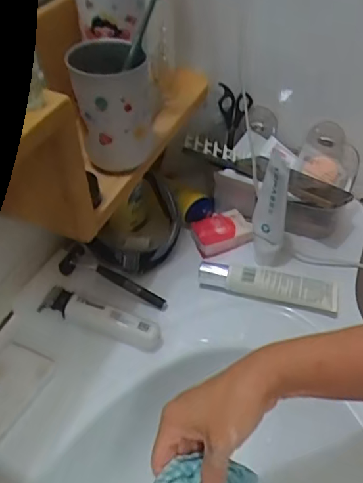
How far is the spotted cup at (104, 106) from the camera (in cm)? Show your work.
Edge pixels: (100, 38), (132, 170)
Real size across the view ≈ 13.8 cm
Apparent size = √((132 - 100)² + (170 - 38)²) = 136 px
Focal length ≈ 510 px
Distance from the camera = focal length · real size / apparent size = 510 · 13.8 / 136 = 51.8 cm
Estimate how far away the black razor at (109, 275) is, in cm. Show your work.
Edge pixels: (69, 248), (163, 310)
Real size across the view ≈ 14.3 cm
Apparent size = √((163 - 69)² + (310 - 248)²) = 113 px
Distance from the camera = focal length · real size / apparent size = 510 · 14.3 / 113 = 64.5 cm
